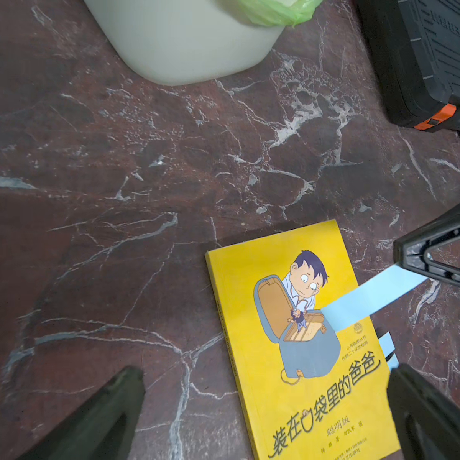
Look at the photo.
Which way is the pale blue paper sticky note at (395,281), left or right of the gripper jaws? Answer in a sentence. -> Compared with the jaws, the pale blue paper sticky note at (395,281) is off to the right.
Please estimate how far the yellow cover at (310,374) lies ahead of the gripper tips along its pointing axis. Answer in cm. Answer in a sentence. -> The approach-axis offset between the TCP and the yellow cover at (310,374) is 8.9 cm.
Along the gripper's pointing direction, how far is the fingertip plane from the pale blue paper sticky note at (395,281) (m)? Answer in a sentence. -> The gripper's remaining advance to be level with the pale blue paper sticky note at (395,281) is 0.084 m.
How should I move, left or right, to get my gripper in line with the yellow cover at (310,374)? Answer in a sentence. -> With the gripper as reference, the yellow cover at (310,374) sits to the right.
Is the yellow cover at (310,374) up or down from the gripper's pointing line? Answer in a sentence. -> In the end effector's frame, the vertical direction toward the yellow cover at (310,374) is down.
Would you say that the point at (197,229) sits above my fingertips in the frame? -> Yes.
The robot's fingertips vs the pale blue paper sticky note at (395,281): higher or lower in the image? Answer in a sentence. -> In the image, the robot's fingertips appear lower than the pale blue paper sticky note at (395,281).
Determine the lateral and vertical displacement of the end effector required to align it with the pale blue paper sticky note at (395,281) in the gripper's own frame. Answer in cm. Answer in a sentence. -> The sideways and vertical offset from the gripper's axis to the pale blue paper sticky note at (395,281) is 9.1 cm to the right and 2.5 cm down.
